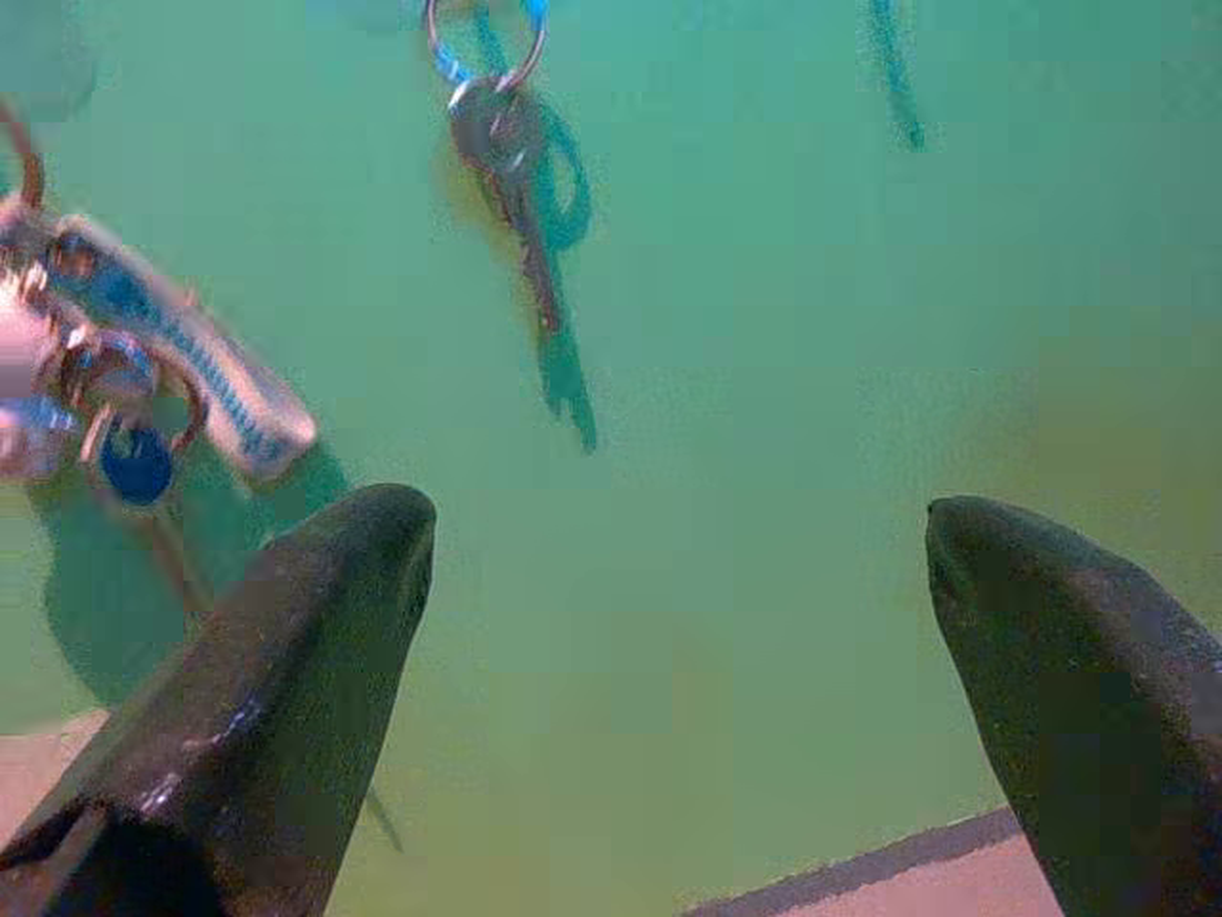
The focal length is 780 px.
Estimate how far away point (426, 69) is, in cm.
15.6
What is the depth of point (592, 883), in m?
0.26
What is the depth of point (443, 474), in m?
0.19
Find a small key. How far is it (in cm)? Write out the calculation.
Pixel: (493, 123)
Opposite edges: (481, 78), (559, 312)
Size in the image = sqrt((559 - 481)**2 + (312 - 78)**2) = 247 px
True size ~ 5.1 cm
Distance from the camera = focal length * true size / size in the image = 780 * 5.1 / 247 = 16.1 cm
